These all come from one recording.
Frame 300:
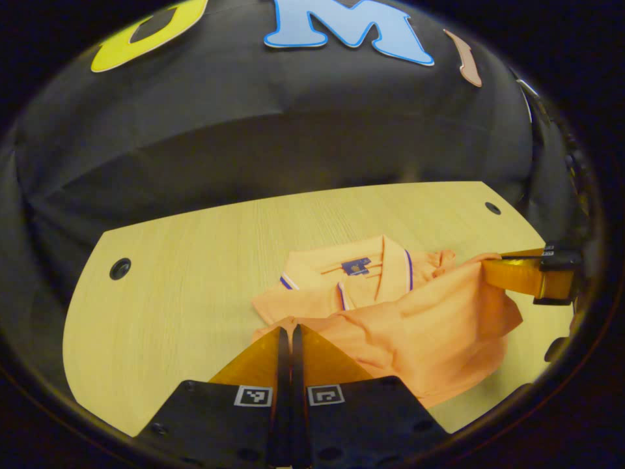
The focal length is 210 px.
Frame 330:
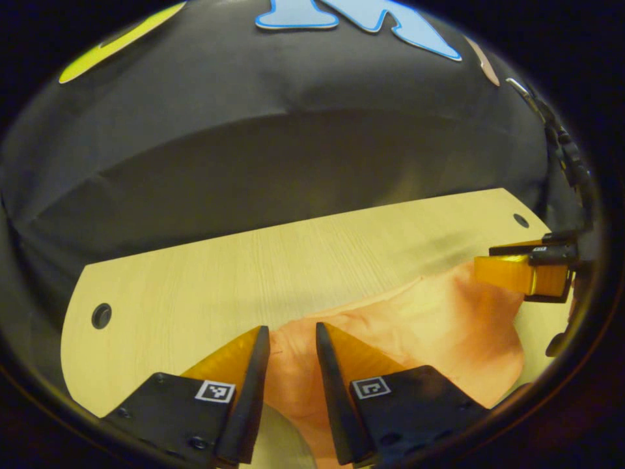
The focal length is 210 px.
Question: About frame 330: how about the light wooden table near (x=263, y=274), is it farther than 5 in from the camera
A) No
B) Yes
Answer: B) Yes

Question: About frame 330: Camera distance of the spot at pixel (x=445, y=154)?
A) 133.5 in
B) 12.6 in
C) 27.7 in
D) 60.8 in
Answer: B) 12.6 in

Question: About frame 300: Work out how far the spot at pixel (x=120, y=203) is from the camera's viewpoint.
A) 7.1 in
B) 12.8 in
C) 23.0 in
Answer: B) 12.8 in

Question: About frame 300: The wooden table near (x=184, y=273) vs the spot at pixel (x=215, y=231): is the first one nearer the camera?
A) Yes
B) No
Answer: A) Yes

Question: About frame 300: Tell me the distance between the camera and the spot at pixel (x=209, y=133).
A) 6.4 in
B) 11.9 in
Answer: B) 11.9 in

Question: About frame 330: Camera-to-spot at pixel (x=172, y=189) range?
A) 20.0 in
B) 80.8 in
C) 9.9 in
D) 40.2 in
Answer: C) 9.9 in

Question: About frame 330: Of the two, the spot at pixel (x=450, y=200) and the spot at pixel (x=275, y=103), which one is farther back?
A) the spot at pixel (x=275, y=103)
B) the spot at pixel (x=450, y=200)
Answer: B) the spot at pixel (x=450, y=200)

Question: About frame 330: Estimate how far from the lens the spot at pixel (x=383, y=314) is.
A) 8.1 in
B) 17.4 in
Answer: A) 8.1 in

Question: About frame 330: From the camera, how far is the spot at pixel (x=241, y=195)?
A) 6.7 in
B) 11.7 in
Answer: B) 11.7 in

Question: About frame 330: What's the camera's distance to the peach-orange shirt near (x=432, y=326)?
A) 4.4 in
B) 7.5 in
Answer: B) 7.5 in

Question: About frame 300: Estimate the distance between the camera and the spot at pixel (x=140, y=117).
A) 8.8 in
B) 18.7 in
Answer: A) 8.8 in

